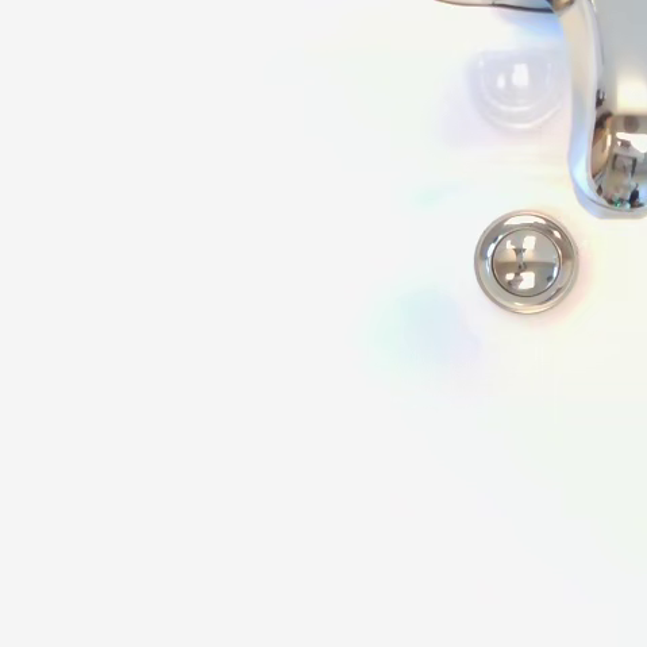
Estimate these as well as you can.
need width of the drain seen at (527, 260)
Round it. 2 inches
